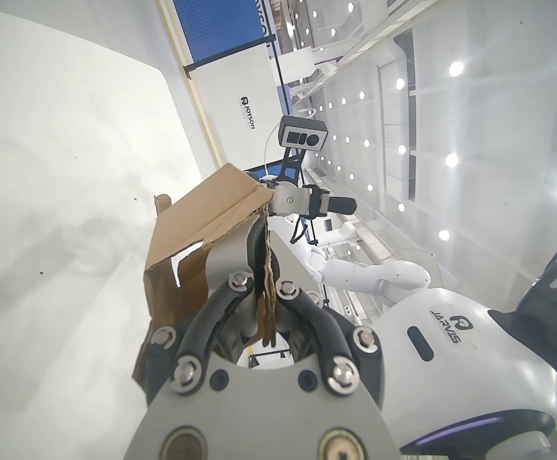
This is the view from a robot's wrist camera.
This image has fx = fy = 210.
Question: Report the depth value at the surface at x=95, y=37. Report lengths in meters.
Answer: around 1.088 m

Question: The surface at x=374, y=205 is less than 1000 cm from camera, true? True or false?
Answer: true

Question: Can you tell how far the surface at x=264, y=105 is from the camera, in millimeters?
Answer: around 2592 mm

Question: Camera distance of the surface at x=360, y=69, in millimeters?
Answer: around 5398 mm

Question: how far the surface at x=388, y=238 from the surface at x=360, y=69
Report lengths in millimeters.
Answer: around 4731 mm

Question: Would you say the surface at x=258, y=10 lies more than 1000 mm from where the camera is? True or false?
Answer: true

